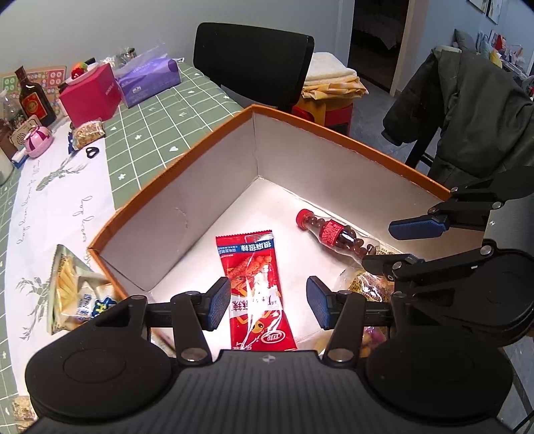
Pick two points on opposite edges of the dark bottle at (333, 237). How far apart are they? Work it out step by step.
True span ≈ 2.6 cm
Edges: (329, 247), (341, 224)
Span in pixels = √((341 − 329)² + (247 − 224)²) = 26 px
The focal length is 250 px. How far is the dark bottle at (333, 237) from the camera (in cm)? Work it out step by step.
Distance = focal length × true span ÷ span in pixels = 250 × 2.6 ÷ 26 = 25.0 cm
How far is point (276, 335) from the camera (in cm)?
21.3
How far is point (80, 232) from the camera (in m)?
0.30
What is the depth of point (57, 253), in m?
0.19
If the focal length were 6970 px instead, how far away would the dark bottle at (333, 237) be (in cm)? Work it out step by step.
Distance = focal length × true span ÷ span in pixels = 6970 × 2.6 ÷ 26 = 697.0 cm
